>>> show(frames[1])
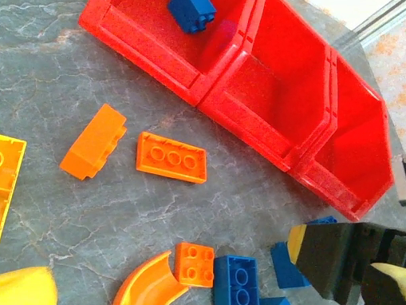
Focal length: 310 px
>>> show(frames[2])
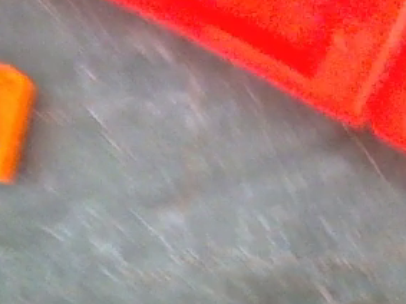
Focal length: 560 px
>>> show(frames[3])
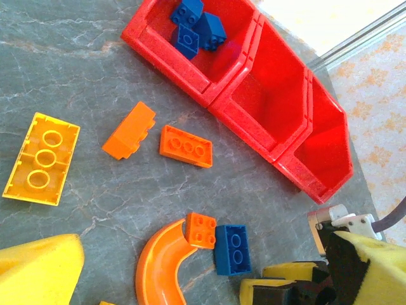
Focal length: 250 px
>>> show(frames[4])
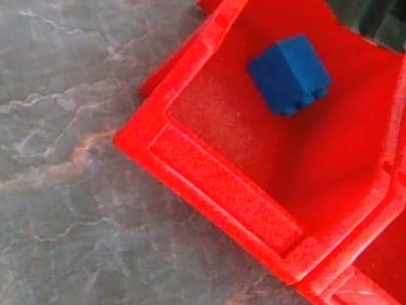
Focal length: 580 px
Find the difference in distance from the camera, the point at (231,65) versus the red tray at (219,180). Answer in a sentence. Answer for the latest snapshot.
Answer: Subtracting the depth of the red tray at (219,180) from that of the point at (231,65) gives 91 millimeters.
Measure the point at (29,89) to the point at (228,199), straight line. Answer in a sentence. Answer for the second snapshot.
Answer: The distance separating the point at (29,89) and the point at (228,199) is roughly 68 millimeters.
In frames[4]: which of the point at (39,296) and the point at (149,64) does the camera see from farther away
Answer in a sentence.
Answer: In terms of distance to the camera, between the point at (39,296) and the point at (149,64) the larger belongs to the point at (149,64).
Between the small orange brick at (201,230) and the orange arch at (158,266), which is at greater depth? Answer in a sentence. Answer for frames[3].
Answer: Between the small orange brick at (201,230) and the orange arch at (158,266), the one lying at greater depth is the small orange brick.
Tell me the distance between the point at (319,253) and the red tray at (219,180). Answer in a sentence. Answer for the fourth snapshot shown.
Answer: From the point at (319,253) to the red tray at (219,180) it is 63 millimeters.
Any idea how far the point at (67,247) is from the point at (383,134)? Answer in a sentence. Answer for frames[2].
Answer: As the crow flies, the point at (67,247) to the point at (383,134) is 96 millimeters.
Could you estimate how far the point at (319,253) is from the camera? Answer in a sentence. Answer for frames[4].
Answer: The camera is separated from the point at (319,253) by 299 millimeters.
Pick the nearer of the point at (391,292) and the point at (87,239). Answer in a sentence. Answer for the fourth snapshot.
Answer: Weighing the point at (391,292) against the point at (87,239) for camera distance, the nearer is the point at (87,239).
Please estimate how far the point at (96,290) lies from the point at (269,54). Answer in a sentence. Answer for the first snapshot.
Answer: As the crow flies, the point at (96,290) to the point at (269,54) is 350 millimeters.
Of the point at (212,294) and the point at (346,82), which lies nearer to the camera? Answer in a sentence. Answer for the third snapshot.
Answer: Of the point at (212,294) and the point at (346,82), the one in front from the camera's view is the point at (212,294).
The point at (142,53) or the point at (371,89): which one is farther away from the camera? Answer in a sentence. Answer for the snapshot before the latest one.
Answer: Comparing the point at (371,89) and the point at (142,53), the more distant object is the point at (371,89).
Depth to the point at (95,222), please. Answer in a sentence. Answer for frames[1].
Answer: The camera is separated from the point at (95,222) by 223 millimeters.
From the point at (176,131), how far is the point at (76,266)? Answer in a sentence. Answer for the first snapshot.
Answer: The distance separating the point at (176,131) and the point at (76,266) is roughly 149 millimeters.
